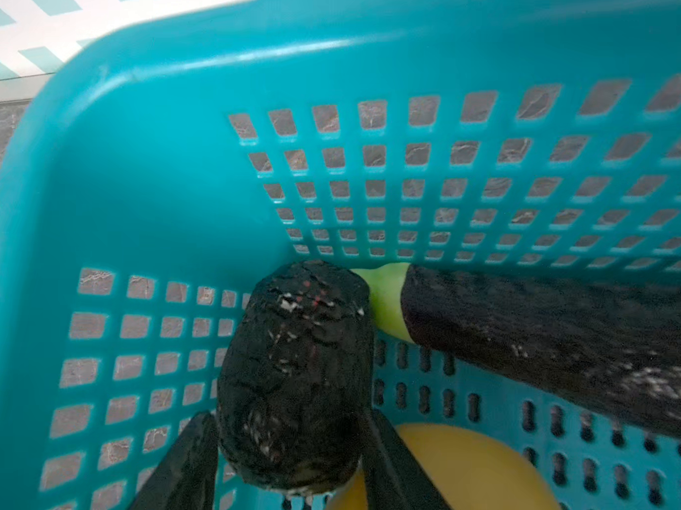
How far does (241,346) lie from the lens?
10.3 cm

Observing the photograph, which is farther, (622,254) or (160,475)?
(622,254)

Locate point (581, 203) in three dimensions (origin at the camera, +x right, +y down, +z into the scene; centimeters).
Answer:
(6.3, -1.3, 10.1)

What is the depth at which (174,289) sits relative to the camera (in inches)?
4.18

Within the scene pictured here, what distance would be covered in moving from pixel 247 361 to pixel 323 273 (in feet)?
0.113

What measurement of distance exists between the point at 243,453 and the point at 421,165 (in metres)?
0.091

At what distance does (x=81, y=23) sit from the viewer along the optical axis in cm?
19.8

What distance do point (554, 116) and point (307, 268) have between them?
0.070 meters

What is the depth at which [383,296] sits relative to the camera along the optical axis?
13.1cm

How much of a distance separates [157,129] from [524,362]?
0.123 metres

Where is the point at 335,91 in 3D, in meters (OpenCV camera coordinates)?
(-0.002, -0.032, 0.068)

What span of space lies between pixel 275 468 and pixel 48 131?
0.329 feet

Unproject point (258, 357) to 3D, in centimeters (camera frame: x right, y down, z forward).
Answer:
(-2.5, 2.9, 9.7)

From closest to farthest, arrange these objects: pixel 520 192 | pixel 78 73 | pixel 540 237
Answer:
pixel 78 73 < pixel 520 192 < pixel 540 237

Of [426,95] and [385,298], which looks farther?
[385,298]

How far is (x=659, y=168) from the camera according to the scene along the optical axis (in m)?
0.087

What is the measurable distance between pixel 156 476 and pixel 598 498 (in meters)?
0.147

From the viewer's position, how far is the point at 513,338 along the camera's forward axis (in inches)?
4.46

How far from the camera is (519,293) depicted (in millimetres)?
120

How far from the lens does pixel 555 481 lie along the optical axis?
13.7 cm

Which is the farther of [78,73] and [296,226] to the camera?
[296,226]

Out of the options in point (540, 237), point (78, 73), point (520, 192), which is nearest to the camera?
point (78, 73)

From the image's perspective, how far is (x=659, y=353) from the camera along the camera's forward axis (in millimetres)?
103
